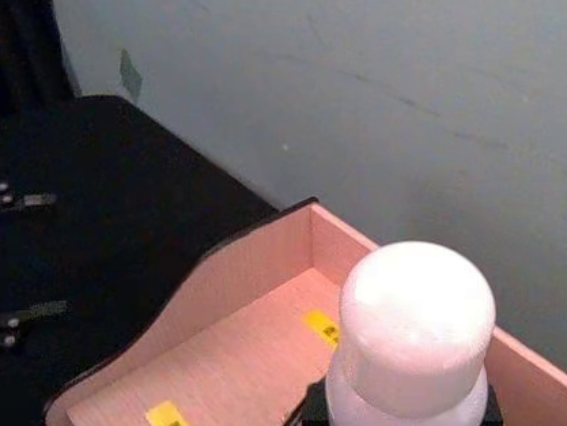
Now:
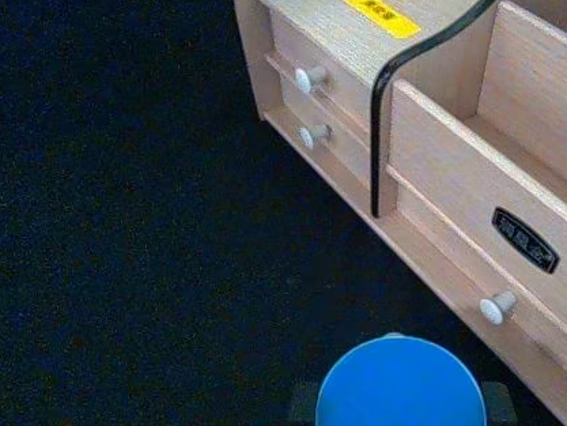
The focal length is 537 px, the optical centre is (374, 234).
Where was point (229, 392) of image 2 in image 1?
out of view
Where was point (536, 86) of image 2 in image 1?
out of view
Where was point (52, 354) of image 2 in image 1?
out of view
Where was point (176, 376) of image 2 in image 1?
out of view
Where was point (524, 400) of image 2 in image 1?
out of view
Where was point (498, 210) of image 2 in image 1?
out of view
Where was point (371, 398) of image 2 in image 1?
out of view
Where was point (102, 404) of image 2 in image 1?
out of view
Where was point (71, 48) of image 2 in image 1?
out of view
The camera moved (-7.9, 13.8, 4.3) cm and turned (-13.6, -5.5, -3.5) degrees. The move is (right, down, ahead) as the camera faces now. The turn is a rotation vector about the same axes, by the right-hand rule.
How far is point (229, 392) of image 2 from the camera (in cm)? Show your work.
Same point in image 1: out of view, so can't triangulate
Depth ≈ 22.8 cm
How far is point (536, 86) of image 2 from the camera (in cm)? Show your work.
Same point in image 1: out of view, so can't triangulate
Depth ≈ 22.8 cm
